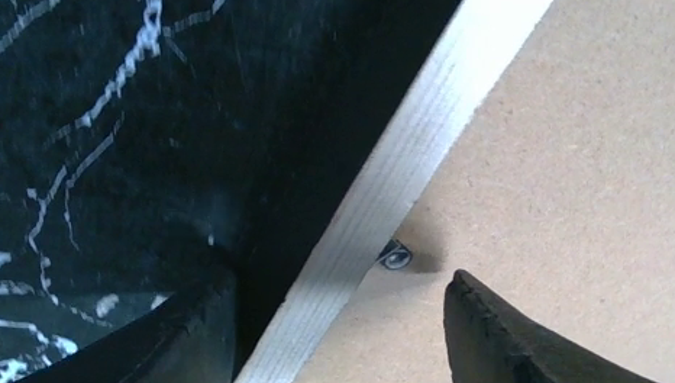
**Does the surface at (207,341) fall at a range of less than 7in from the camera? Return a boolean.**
True

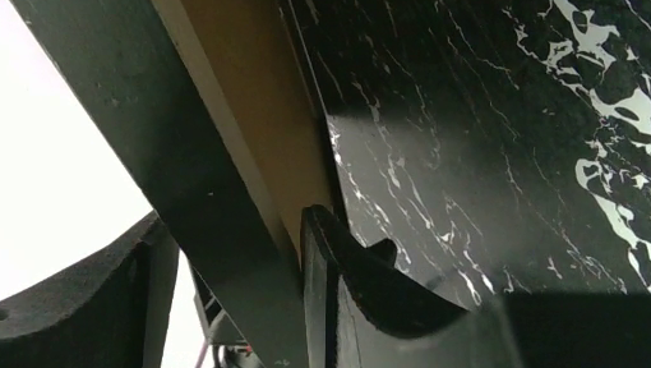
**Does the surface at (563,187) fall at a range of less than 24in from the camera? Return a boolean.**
True

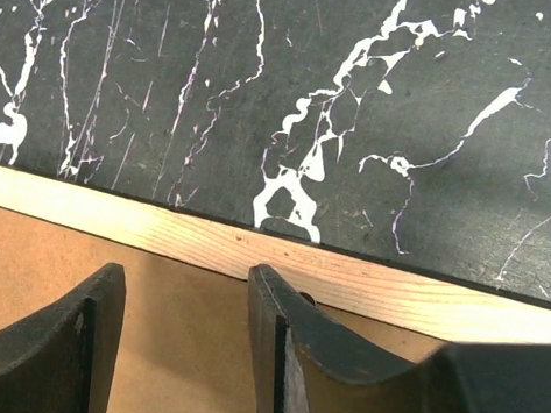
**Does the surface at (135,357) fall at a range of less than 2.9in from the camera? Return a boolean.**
False

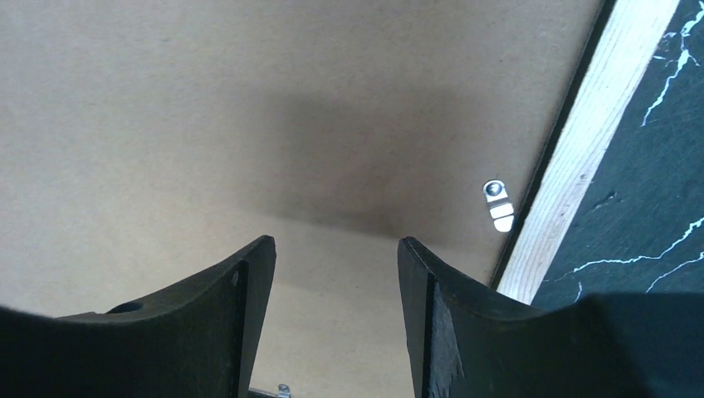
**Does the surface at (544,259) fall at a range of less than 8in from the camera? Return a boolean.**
True

